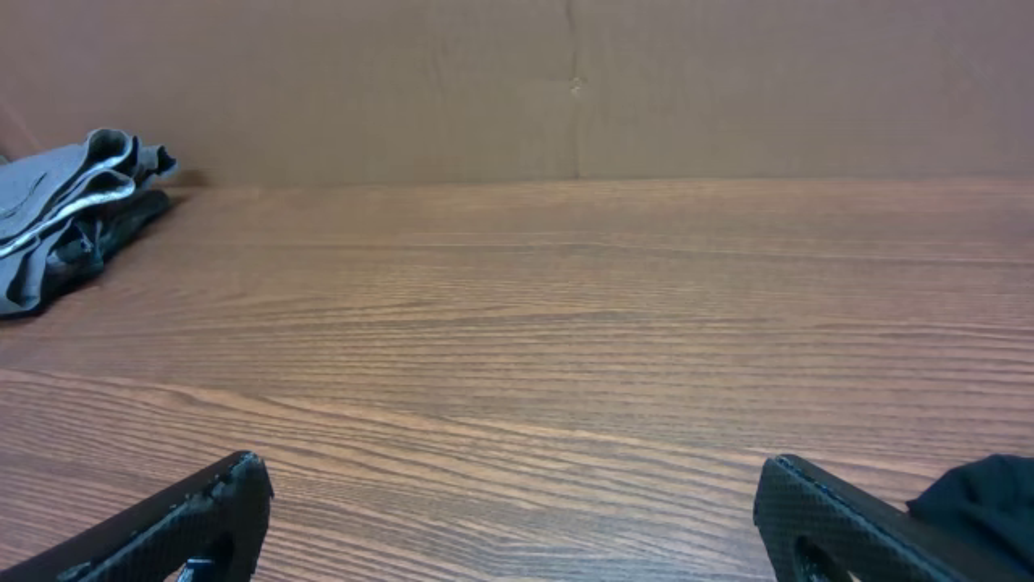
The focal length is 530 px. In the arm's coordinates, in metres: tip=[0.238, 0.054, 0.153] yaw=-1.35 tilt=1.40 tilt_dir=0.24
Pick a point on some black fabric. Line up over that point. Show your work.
Black fabric: pixel (978, 501)
Where the gripper would land: below the image
Gap right in the image ≈ 0.194 m
Gap up in the image ≈ 0.083 m
Image right, in the arm's axes = (cos(yaw), sin(yaw)) = (cos(-1.35), sin(-1.35)) = (0.219, -0.976)
Image up, in the arm's axes = (-sin(yaw), cos(yaw)) = (0.976, 0.219)
Move = gap right × image right + gap up × image up = 0.194 × (0.219, -0.976) + 0.083 × (0.976, 0.219) = (0.123, -0.171) m
Goal = tip + move = (0.238, 0.054) + (0.123, -0.171) = (0.361, -0.117) m
Length of the move = √(0.123² + (-0.171)²) = 0.211 m
Already lined up (within 0.02 m)? 0.211 ≥ 0.02, so no
